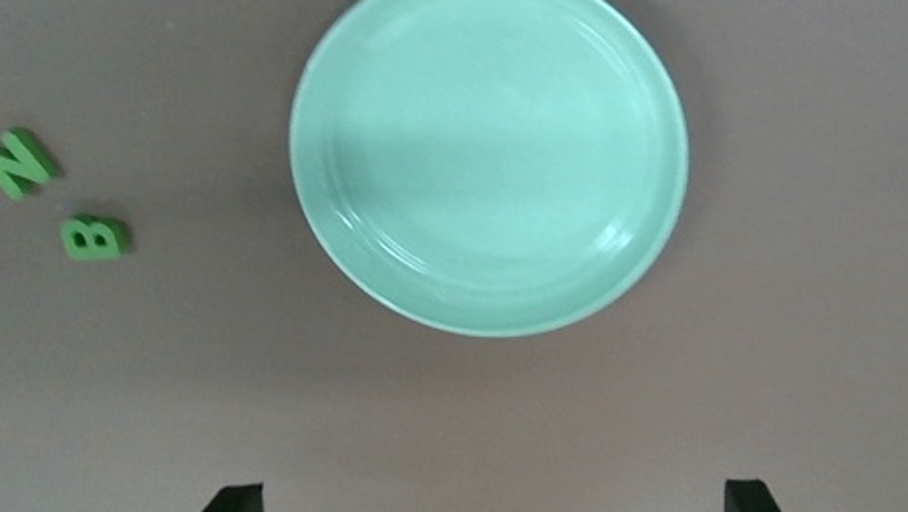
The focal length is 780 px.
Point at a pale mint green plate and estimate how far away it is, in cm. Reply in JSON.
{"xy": [490, 148], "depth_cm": 41.1}
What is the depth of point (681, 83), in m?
0.40
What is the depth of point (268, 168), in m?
0.42
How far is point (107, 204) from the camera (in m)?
0.43
